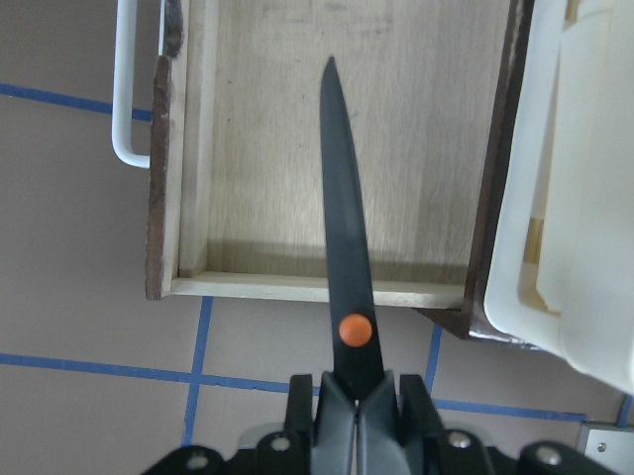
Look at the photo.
Question: distance camera point column 165, row 96
Answer: Roughly 265 millimetres.

Question: Give me the direct distance from point column 165, row 96 to point column 245, row 373.
Answer: Roughly 291 millimetres.

Question: How far is point column 274, row 40 located from point column 493, row 308?
Answer: Roughly 235 millimetres.

